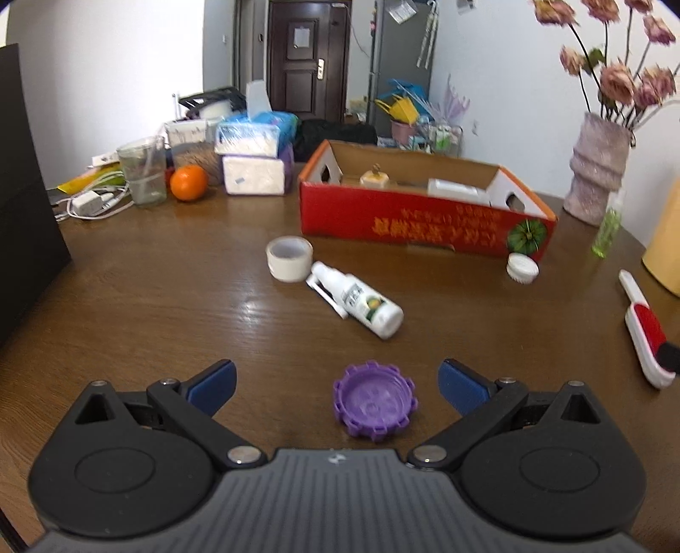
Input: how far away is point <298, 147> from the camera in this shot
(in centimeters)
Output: 165.0 cm
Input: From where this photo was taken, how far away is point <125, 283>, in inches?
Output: 11.6 in
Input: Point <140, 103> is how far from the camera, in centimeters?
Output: 206.2 cm
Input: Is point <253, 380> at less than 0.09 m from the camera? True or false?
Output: False
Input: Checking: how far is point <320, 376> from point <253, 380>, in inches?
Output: 1.9 in
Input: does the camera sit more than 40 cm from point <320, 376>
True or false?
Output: False
